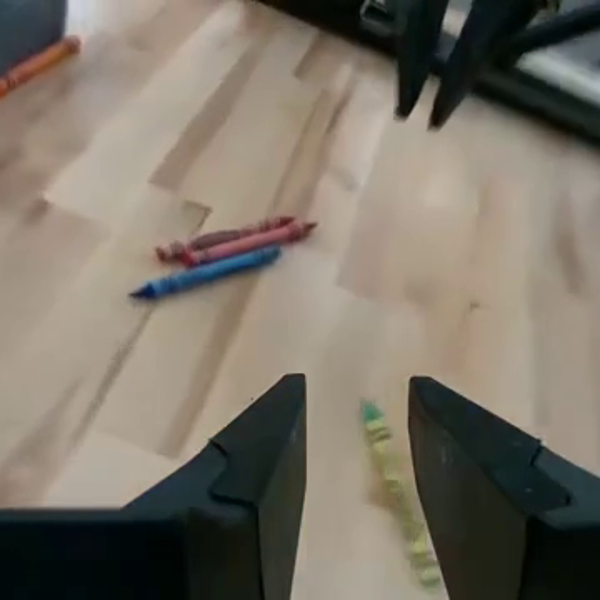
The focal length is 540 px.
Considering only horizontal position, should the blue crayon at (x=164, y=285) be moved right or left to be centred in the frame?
right
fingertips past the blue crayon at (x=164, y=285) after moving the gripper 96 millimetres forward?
no
